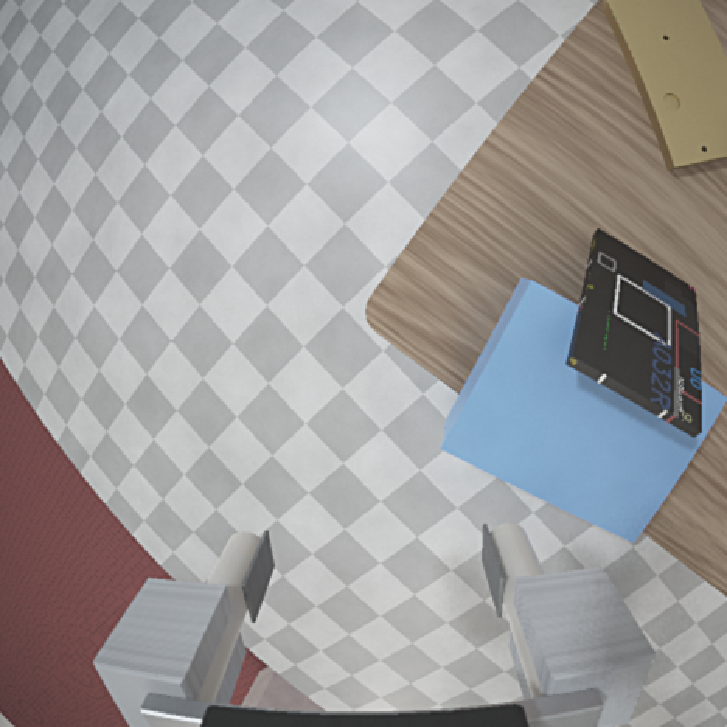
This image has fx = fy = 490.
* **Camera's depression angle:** 73°
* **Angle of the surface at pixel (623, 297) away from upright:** 38°
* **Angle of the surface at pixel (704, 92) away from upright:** 90°
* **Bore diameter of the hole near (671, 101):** 13 millimeters
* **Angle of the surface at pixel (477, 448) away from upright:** 90°
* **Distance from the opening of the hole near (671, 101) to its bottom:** 3 millimeters
